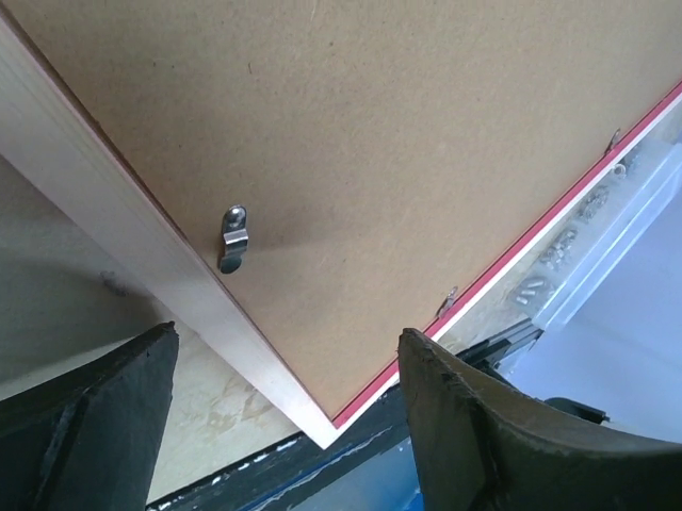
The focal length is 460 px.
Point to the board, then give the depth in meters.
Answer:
[388, 128], 0.167 meters

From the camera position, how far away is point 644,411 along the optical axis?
683 mm

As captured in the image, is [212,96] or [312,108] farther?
[312,108]

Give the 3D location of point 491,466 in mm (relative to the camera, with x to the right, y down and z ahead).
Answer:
(25, 35, 77)

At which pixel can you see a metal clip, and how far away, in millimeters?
(232,240), 143 millimeters

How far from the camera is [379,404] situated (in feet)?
1.25

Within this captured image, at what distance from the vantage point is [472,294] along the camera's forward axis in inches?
13.69

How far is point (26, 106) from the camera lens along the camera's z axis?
81 millimetres

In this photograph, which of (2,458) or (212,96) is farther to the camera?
(212,96)

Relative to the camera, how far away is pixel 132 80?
94mm

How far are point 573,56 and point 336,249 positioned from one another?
16.9 centimetres

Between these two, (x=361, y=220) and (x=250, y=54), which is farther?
(x=361, y=220)

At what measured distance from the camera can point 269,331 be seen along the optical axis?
18.8 cm

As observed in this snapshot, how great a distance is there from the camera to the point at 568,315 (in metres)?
0.53

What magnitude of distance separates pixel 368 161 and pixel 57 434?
0.13 m

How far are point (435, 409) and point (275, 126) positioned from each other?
8.6 cm

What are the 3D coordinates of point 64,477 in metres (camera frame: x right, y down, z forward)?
(-0.048, 0.039, 0.075)

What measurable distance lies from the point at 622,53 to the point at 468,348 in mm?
306

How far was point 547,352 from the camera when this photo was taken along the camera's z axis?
0.77 m
